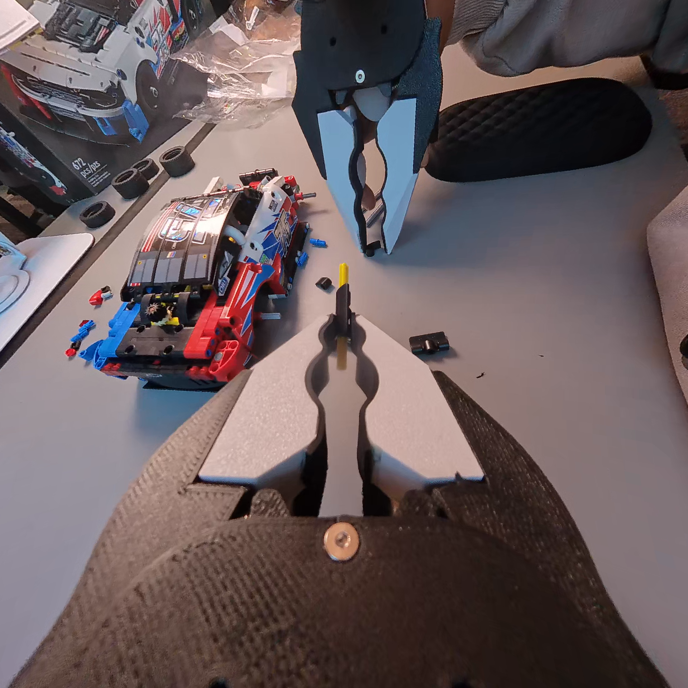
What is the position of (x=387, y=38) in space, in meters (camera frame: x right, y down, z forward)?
(0.025, -0.172, 0.162)

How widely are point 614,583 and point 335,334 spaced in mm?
159

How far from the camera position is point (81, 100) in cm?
41.5

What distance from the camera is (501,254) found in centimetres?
22.2

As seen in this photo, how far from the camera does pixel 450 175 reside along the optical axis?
0.277m

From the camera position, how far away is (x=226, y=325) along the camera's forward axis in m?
0.191

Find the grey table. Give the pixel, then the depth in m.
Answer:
(521, 297), 0.200 m

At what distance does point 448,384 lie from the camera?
90mm

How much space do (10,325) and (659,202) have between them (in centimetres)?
61.9

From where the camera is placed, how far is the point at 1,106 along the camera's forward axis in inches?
14.32

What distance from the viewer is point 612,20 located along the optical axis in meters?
0.213

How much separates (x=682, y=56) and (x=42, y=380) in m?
0.612

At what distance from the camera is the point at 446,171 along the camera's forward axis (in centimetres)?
27.7

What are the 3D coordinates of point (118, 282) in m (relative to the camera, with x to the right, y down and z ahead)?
(-0.253, -0.069, 0.323)

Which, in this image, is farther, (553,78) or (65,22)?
(65,22)

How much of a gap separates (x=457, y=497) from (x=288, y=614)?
1.49 inches

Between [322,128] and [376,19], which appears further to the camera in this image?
[322,128]
